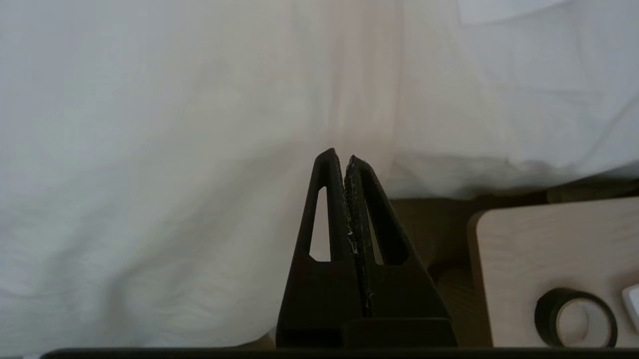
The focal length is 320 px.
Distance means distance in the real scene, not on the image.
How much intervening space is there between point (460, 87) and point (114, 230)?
28.9 cm

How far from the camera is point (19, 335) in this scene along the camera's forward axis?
0.238m

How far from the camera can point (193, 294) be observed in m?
0.254

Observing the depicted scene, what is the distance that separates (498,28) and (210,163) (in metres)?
0.256

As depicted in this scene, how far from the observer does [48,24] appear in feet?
0.551

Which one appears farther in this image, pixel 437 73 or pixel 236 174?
pixel 437 73

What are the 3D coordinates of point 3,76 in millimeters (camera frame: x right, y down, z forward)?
(-176, -58, 175)

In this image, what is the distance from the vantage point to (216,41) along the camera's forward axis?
203 mm

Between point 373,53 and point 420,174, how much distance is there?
122 millimetres

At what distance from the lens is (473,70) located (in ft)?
0.888

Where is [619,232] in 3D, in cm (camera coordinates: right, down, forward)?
(29.3, 5.0, 31.4)

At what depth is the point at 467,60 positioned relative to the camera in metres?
0.269

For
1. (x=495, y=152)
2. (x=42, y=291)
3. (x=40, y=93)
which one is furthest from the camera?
(x=495, y=152)

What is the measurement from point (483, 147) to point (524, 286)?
0.143 meters

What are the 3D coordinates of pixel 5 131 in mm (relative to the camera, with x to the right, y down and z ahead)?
(-183, -29, 183)

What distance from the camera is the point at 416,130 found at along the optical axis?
10.91 inches

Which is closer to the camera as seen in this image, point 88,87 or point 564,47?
point 88,87

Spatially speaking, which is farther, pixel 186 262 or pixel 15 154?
pixel 186 262

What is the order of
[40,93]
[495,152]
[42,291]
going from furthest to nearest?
1. [495,152]
2. [42,291]
3. [40,93]

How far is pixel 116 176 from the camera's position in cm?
20.6

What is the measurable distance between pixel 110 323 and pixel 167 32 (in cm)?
22.3

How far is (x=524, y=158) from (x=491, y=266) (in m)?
0.109

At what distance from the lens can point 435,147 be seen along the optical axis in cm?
28.7
